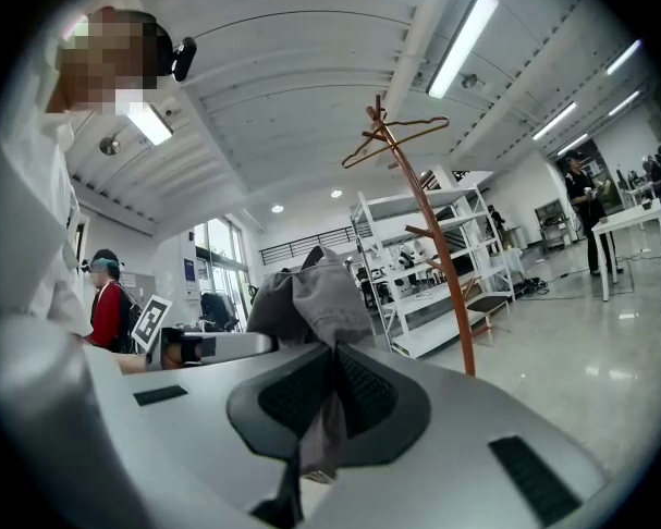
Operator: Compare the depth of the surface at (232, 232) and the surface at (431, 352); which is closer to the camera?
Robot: The surface at (431, 352) is closer to the camera.
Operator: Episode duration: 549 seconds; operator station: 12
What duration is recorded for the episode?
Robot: The recorded episode duration is 549 seconds.
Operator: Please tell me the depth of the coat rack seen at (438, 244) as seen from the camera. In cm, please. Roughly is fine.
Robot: 43 centimetres from the camera.
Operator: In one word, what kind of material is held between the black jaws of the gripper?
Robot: Fabric
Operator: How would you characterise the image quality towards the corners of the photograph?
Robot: The corners are darkened to black by strong vignetting from the wide-angle lens.
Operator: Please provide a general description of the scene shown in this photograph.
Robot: The photograph shows a spacious indoor workspace with a white ceiling, bright strip lights and a glossy floor. A wooden stand with a hanger and white metal shelving occupy the middle of the view, while several people are present around the room. Parts of a grey and black device fill the foreground.
